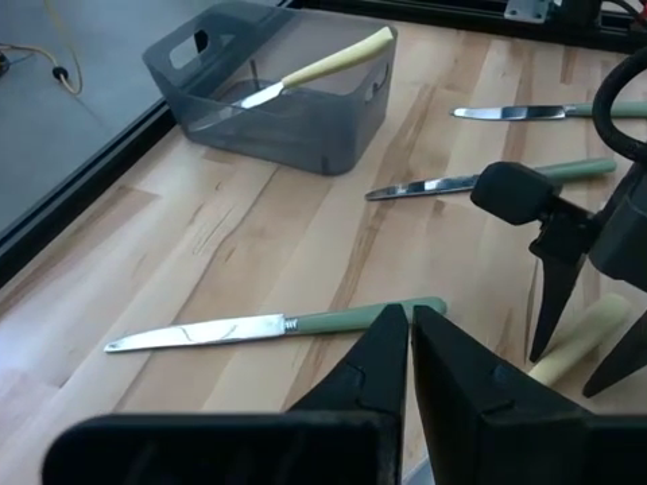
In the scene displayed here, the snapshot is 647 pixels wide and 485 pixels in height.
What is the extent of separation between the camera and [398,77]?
487mm

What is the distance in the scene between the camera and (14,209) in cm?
176.4

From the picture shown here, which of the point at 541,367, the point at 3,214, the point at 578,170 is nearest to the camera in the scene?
the point at 541,367

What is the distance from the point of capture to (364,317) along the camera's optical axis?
283 millimetres

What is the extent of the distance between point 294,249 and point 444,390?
0.266 metres

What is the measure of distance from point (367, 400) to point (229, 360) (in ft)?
0.772

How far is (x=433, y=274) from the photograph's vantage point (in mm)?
308

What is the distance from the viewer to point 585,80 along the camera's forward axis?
460mm

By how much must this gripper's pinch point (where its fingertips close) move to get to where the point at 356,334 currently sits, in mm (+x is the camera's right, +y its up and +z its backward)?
(0, -40, -174)

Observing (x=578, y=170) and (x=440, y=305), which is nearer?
(x=440, y=305)

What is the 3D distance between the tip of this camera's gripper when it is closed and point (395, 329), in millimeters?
22

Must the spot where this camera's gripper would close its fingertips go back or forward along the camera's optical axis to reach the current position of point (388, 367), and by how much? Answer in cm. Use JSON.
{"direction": "back", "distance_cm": 3.7}

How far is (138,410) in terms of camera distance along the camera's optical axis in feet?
0.868

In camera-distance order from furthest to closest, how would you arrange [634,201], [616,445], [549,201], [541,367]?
1. [541,367]
2. [549,201]
3. [634,201]
4. [616,445]

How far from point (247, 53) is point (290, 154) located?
181 mm

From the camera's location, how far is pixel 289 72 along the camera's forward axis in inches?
19.02

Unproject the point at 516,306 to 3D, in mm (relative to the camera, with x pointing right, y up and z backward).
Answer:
(131, -44, -284)

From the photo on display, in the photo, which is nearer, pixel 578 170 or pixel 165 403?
pixel 165 403

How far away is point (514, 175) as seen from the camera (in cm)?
23.2

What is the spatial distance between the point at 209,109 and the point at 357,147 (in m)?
0.131

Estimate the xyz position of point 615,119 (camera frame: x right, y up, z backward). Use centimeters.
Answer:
(29.7, 12.6, -41.4)

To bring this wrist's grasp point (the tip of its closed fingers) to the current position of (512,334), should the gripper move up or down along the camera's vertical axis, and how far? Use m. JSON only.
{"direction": "down", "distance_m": 0.040}

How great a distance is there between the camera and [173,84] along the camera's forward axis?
0.385 meters

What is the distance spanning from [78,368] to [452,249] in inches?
10.28

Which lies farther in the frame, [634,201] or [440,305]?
[440,305]

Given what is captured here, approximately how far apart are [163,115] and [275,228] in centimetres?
18.4

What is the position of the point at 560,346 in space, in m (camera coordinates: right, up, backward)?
(0.149, -0.066, -0.259)
